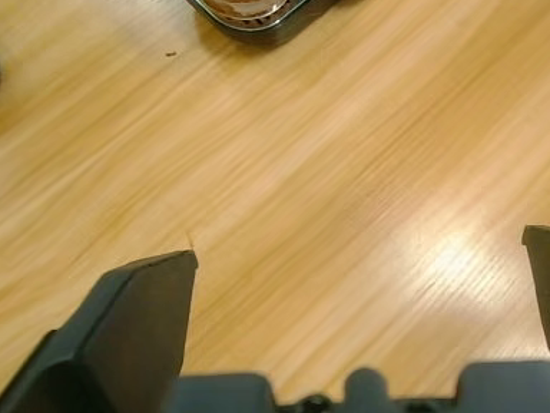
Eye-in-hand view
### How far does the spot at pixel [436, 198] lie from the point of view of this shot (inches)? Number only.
11.2

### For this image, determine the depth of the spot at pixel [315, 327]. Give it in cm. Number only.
26.1

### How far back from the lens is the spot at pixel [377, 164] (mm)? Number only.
295

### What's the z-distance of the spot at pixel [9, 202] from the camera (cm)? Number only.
29.7

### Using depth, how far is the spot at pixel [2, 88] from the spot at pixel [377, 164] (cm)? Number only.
24.8

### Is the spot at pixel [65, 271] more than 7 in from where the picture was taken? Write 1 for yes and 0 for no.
1

